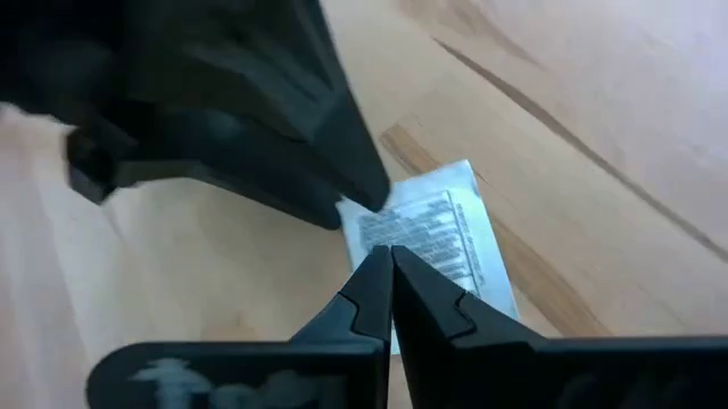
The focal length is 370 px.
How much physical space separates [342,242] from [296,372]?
10.7cm

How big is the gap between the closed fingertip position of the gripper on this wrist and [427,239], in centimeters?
2.3

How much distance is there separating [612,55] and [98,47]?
0.149 metres

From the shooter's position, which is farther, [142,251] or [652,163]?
[142,251]

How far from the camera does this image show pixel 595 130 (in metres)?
0.115

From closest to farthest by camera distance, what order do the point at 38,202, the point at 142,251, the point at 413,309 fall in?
the point at 413,309 < the point at 142,251 < the point at 38,202

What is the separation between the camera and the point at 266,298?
0.486 ft

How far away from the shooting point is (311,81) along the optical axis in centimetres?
11.1

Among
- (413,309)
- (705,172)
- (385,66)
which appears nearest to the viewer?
(413,309)

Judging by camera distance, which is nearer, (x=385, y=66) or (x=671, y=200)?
(x=671, y=200)

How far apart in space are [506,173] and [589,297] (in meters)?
0.044

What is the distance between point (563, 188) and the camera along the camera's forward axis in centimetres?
11.5

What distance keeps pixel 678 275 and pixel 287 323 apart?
12.4cm

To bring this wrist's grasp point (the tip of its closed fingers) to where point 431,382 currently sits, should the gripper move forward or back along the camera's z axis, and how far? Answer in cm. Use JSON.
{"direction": "back", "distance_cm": 3.9}

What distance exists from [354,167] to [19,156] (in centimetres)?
27.5

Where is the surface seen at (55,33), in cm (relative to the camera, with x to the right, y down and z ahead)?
(-7.3, -4.0, 8.8)

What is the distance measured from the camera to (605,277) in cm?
10.4

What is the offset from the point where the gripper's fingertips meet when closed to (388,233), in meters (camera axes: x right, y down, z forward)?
(-0.001, -0.008, 0.025)

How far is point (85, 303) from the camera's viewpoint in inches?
7.56

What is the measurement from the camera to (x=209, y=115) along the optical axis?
5.48 inches

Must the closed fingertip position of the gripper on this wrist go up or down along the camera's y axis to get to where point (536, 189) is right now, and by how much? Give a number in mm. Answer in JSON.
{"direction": "up", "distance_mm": 23}

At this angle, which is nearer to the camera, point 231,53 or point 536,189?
point 231,53

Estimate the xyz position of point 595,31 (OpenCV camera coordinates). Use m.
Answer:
(0.077, -0.057, 0.122)

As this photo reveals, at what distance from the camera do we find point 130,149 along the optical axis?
0.128 meters

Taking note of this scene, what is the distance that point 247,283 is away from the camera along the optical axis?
0.504 feet

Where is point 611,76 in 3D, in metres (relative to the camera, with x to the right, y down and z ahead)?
(0.079, -0.040, 0.117)

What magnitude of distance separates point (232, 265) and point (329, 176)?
0.215ft
